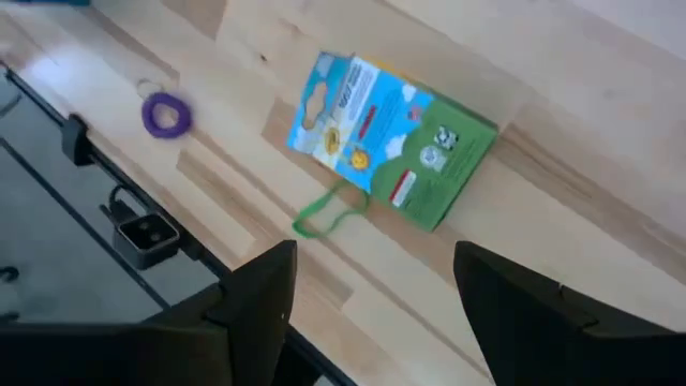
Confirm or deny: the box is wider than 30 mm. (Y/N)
Y.
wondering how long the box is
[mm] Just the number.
110
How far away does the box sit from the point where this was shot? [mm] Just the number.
207
